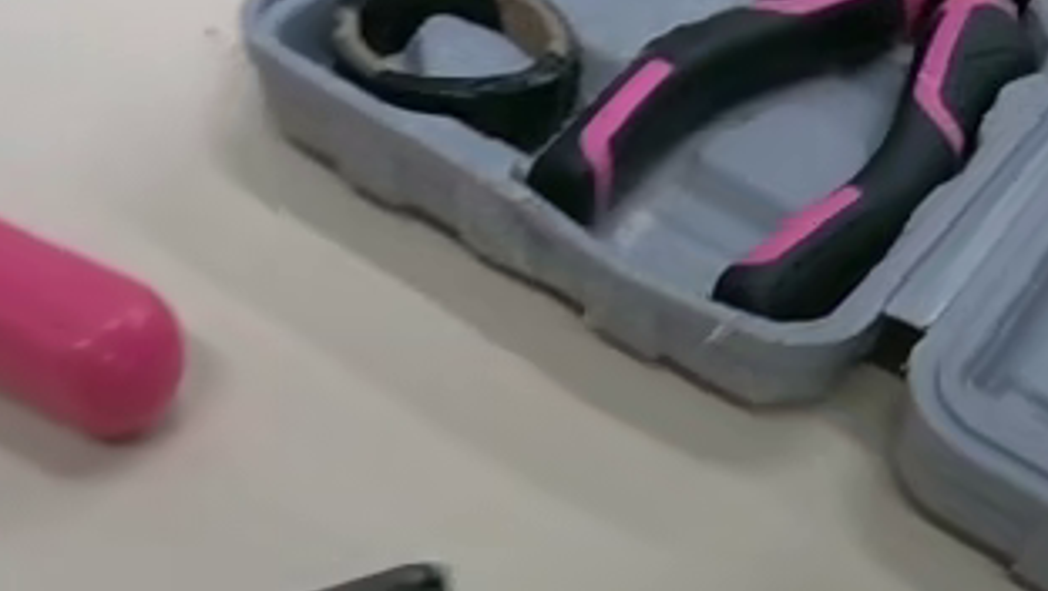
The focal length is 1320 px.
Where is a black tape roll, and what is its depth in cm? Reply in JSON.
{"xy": [391, 5], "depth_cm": 22.9}
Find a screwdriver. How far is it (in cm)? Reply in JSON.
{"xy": [25, 317], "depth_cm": 17.5}
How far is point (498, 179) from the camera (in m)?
0.20
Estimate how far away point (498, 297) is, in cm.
21.9
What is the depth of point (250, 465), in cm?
19.7
